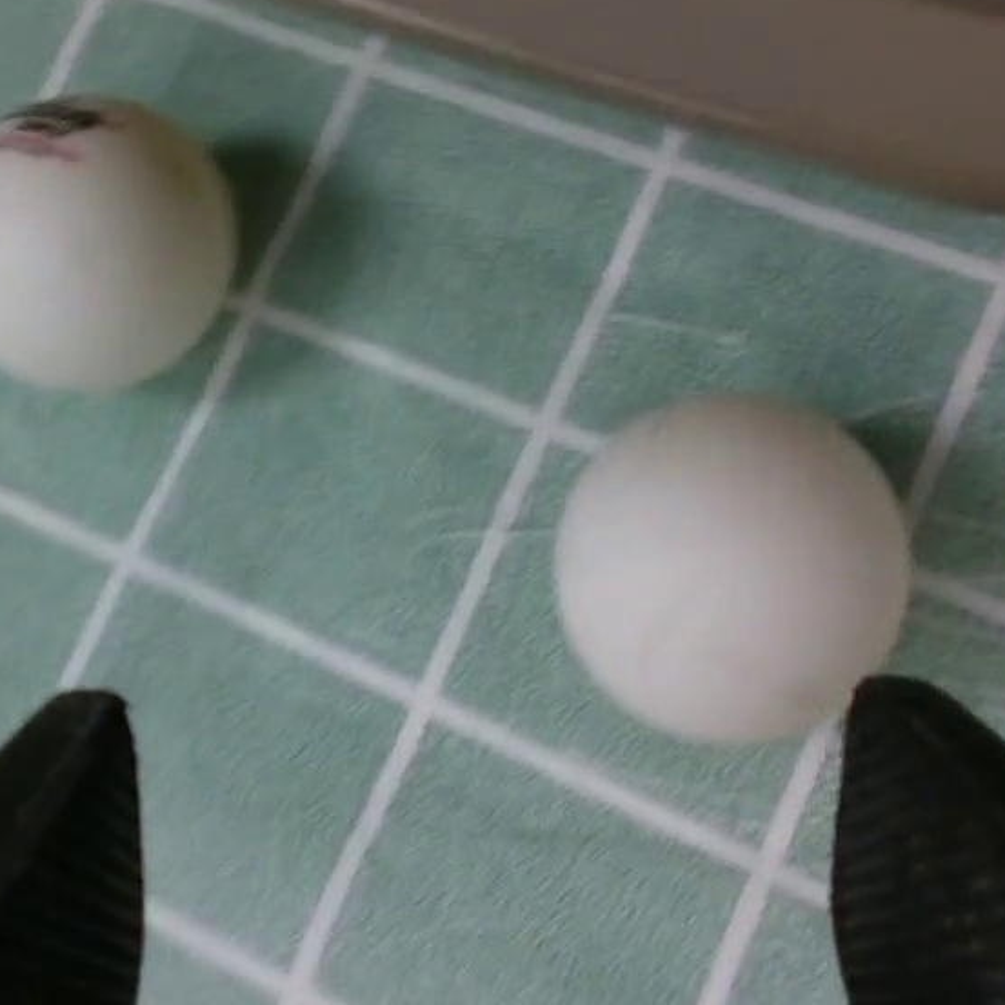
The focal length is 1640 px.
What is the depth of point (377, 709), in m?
0.22
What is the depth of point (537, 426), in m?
0.22
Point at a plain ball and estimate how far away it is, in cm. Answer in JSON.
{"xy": [733, 529], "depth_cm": 17.7}
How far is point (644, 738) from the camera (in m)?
0.21
